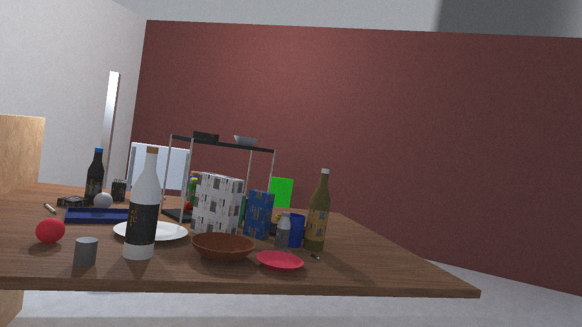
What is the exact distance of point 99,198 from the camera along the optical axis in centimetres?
130.4

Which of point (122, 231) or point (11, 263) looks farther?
point (122, 231)

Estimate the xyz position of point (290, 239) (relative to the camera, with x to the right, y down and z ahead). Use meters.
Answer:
(-0.004, 0.273, 1.227)

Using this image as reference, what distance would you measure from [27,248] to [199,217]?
1.595 ft

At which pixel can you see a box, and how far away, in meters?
(118,189), 1.498 meters

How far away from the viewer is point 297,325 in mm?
1932

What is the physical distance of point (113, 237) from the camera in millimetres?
1045

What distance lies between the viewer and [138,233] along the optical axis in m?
0.894

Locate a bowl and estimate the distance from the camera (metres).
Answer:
(245,140), 1.558 metres

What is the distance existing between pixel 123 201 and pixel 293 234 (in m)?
0.813

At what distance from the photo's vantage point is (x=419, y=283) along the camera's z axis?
107.2 centimetres

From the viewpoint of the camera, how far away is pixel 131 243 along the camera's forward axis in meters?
0.894

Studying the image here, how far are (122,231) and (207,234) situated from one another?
0.267 metres

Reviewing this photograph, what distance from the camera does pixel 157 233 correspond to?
1135 mm

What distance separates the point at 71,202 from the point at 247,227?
66.5cm

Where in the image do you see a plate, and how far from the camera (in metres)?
[279, 261], 1.057 metres

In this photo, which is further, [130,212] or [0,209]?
[0,209]

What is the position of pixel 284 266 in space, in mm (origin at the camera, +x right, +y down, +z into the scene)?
(-18, 308, 1018)

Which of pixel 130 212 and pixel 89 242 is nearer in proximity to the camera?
pixel 89 242

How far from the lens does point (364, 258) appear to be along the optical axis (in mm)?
1242
